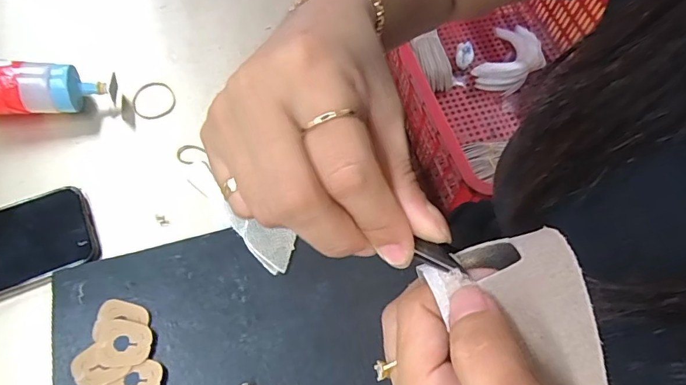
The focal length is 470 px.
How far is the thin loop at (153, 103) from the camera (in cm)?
48.6
